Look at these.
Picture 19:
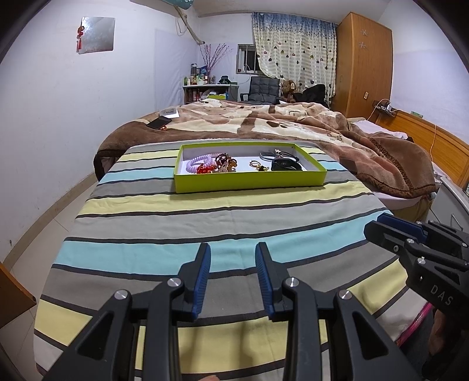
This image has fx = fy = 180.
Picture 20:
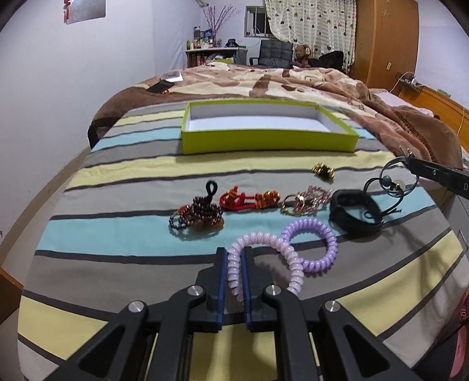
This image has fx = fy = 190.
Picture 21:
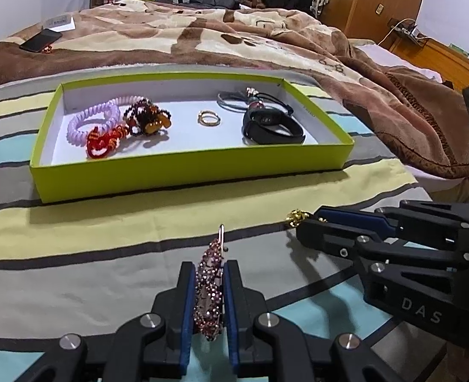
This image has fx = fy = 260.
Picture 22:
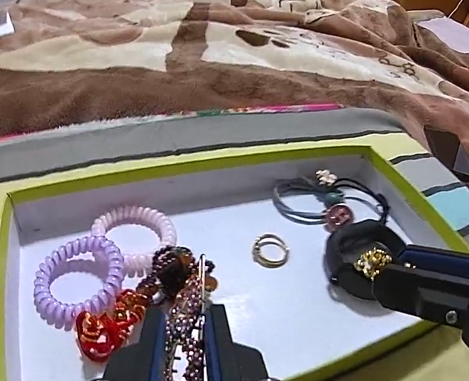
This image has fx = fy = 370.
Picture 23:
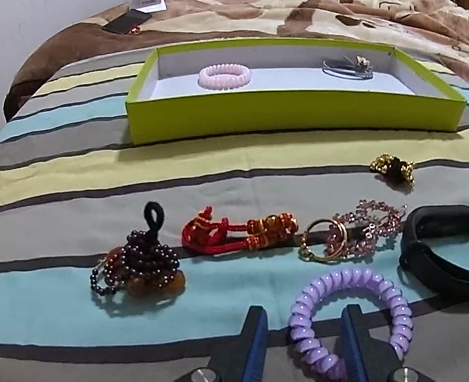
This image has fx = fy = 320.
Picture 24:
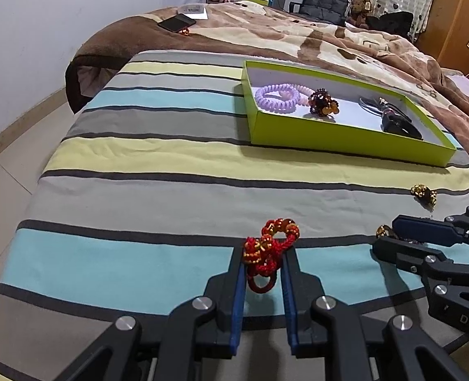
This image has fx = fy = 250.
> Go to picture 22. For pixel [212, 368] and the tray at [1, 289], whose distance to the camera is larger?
The tray at [1, 289] is farther.
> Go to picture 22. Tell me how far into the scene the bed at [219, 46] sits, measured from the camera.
It's about 754 mm away.
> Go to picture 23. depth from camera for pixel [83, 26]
Approximately 748 mm.
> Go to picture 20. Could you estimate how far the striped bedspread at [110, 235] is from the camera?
Maybe 151 mm.
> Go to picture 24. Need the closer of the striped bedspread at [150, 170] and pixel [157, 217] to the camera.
The closer one is pixel [157, 217].
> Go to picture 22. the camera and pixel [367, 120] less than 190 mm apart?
Nope.
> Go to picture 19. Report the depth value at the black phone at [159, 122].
About 865 mm from the camera.
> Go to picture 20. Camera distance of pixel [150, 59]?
Around 1547 mm.
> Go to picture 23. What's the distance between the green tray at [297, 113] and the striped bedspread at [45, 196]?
Just about 188 mm.
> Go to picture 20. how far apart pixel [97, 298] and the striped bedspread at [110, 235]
approx 64 mm
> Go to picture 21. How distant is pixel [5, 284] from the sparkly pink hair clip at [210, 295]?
Best guess: 125 mm.
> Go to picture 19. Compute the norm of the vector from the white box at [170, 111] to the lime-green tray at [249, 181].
Looks like 948 mm.
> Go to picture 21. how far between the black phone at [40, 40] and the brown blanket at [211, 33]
It's about 575 mm.
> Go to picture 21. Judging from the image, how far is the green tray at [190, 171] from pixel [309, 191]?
Somewhere around 104 mm.
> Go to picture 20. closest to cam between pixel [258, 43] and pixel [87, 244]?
Pixel [87, 244] is nearer.
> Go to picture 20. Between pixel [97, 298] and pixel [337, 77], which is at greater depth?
My answer is pixel [337, 77].
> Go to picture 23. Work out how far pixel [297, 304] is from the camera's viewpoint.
127 mm or so.
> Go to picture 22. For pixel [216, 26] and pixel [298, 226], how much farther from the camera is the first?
Around 564 mm deeper.
